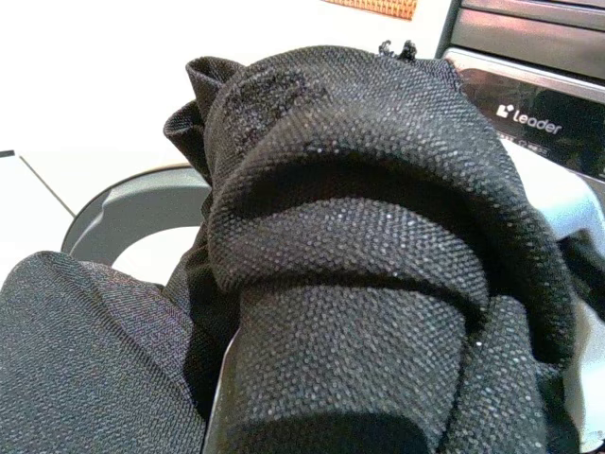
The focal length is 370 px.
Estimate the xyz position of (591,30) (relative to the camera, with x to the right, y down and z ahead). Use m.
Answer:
(0.204, -0.140, 0.254)

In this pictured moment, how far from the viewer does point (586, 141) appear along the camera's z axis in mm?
273

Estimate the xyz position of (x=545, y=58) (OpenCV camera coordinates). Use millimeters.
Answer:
(186, -131, 276)

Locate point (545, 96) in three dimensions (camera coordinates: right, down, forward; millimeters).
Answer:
(191, -104, 282)

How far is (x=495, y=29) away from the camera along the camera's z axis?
11.45 inches

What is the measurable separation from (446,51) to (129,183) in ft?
1.04

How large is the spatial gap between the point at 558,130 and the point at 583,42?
2.44 inches

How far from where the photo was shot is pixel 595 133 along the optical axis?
0.27m

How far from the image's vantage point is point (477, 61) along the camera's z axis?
0.30 m

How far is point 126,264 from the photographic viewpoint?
1.262 feet

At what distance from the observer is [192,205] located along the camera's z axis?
0.35m

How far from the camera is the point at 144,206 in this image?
0.36m

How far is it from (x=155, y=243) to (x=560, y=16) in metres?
0.39

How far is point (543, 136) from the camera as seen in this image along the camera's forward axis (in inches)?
11.49

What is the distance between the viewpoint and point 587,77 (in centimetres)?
26.4
